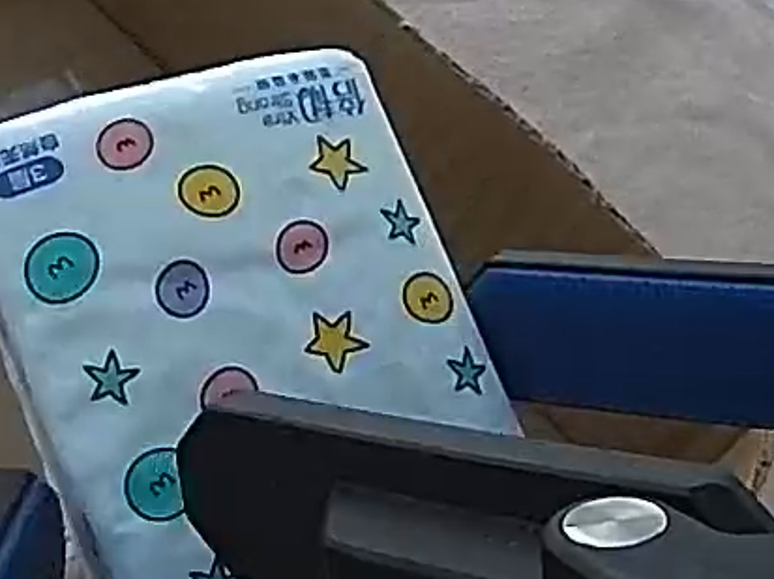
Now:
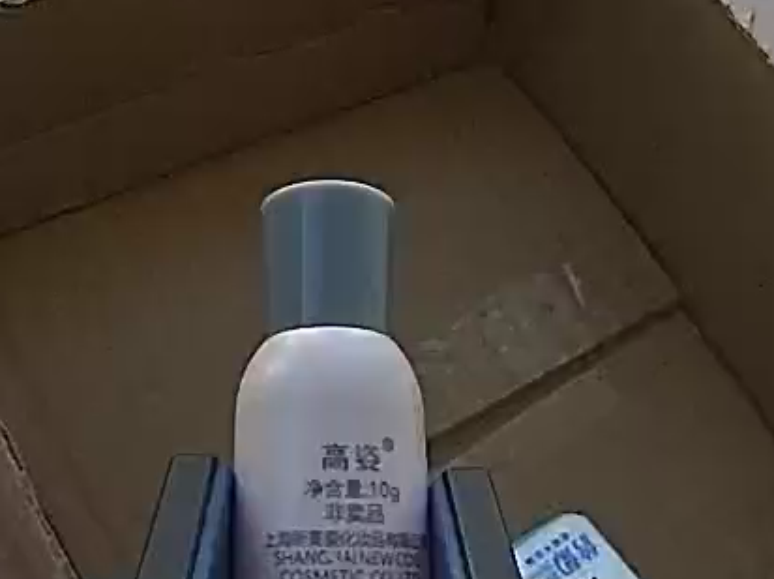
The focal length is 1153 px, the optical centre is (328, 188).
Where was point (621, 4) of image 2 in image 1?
out of view
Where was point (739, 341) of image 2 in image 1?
hidden
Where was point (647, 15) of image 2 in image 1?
out of view
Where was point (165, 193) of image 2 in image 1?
out of view
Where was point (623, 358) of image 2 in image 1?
hidden
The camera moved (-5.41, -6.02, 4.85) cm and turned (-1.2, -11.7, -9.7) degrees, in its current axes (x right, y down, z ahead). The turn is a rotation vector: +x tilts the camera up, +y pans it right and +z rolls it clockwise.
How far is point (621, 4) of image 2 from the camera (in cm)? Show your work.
Same point in image 1: out of view, so can't triangulate
Estimated depth ~ 25.3 cm
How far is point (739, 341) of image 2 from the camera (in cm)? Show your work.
Same point in image 1: hidden, so can't triangulate
Estimated depth ~ 25.2 cm
